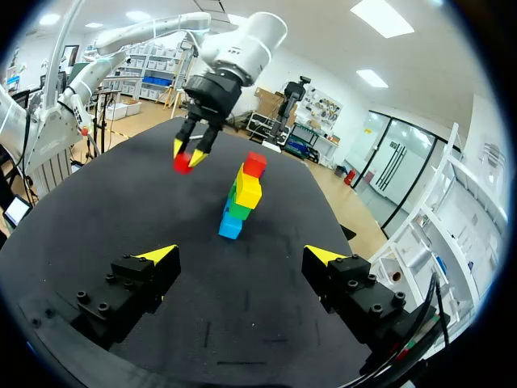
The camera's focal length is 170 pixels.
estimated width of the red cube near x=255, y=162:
3.3 centimeters
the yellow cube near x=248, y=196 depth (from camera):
25.0 centimeters
